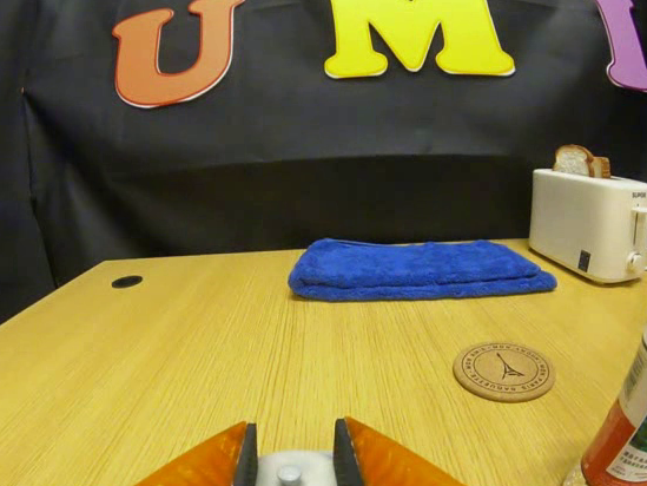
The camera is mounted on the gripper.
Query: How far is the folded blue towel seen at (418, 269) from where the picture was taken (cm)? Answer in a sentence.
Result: I'd estimate 45.0 cm.
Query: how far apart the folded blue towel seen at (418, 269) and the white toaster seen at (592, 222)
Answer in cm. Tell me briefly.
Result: roughly 25.6 cm
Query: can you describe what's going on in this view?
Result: a gripper with orange fingers is over a light wooden table that has a folded blue towel, a round coaster, a white toaster with bread in it and part of a bottle or jar at the right edge. behind the table is a black backdrop with big colorful letters on it.
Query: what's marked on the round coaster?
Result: it has a little eiffel tower in the middle with a ring of text around it.
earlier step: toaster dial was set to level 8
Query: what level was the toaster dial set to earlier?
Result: it was set to level 8.
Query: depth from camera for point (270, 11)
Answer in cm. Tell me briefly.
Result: Roughly 56.3 cm from the viewpoint.
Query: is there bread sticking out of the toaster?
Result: yes, there is
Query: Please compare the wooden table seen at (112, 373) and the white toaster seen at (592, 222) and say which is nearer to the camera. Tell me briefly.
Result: Looks like the wooden table.
